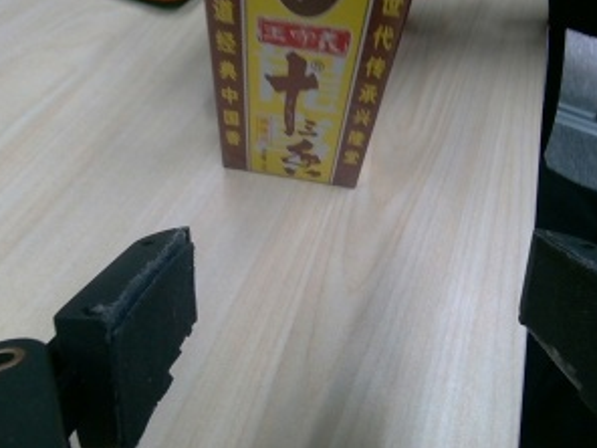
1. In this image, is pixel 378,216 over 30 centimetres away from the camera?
No
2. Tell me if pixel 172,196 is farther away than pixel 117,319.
Yes
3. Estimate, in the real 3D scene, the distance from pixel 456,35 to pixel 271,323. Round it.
22 centimetres
